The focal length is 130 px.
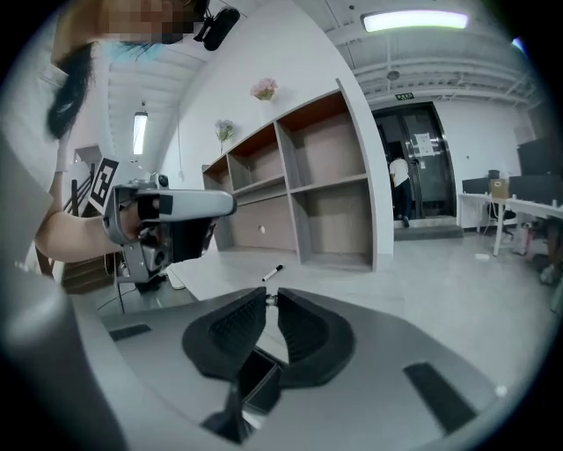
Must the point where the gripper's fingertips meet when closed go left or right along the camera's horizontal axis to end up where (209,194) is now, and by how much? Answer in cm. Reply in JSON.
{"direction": "left", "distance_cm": 5.9}

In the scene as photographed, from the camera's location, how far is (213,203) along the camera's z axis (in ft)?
0.39

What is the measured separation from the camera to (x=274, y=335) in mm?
199

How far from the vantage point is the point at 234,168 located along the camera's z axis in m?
0.62

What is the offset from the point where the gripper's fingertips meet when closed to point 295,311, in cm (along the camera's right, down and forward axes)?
(1.9, 0.7, -2.5)

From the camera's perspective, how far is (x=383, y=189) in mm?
387

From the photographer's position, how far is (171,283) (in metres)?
1.13

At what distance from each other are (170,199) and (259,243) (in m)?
0.70

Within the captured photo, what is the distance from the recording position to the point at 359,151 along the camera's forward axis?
38.5 centimetres

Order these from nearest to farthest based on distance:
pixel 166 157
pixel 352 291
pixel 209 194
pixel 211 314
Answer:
pixel 211 314
pixel 209 194
pixel 352 291
pixel 166 157

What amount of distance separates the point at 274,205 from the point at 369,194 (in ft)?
1.44

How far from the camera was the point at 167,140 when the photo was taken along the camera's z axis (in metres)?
1.74

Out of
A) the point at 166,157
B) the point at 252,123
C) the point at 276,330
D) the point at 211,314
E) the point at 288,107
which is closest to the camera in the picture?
the point at 211,314

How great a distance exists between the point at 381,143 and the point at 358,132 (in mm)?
168

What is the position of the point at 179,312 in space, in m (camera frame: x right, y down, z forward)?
(-0.058, 0.051, 0.058)

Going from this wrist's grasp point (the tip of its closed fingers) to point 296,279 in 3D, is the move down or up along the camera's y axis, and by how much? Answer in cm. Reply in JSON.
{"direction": "down", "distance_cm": 11.3}

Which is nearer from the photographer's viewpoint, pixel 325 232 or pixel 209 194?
pixel 209 194

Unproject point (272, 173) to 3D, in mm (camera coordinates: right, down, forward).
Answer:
(-30, -257, 631)

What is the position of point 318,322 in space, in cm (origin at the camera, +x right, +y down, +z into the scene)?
(2.2, 5.4, 6.2)

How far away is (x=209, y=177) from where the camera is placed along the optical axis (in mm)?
807

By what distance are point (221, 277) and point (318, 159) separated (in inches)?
23.23

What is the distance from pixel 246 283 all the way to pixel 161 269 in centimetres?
30.2

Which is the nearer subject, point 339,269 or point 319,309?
point 319,309

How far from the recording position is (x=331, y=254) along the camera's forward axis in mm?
517

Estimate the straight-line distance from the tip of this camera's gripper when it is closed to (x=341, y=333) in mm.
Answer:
70

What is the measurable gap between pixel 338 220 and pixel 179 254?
1.656 feet

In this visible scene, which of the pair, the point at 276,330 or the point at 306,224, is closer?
the point at 276,330
